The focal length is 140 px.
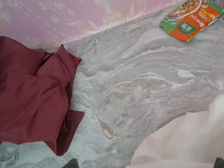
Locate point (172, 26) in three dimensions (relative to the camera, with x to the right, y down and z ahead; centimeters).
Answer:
(15.8, -14.2, 33.3)

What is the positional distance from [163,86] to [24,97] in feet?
0.930

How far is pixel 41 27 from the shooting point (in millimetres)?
487

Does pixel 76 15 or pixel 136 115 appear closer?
pixel 136 115

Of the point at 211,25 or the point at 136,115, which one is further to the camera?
the point at 211,25

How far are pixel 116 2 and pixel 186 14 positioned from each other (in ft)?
0.700

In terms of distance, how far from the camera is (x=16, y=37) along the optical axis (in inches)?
20.36

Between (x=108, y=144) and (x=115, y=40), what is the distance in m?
0.273

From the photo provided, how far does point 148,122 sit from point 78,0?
375mm

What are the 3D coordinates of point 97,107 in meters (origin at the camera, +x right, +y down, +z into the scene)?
(-0.025, 0.047, 0.302)

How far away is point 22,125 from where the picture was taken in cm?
27.5

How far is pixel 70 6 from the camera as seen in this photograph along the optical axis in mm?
438

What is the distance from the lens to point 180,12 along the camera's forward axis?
1.076 ft

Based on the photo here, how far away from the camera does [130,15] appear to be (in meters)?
0.453

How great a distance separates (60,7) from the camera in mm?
443

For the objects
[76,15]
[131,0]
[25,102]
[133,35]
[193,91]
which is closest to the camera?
[193,91]

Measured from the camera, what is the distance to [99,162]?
0.780 feet

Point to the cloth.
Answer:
(212, 144)
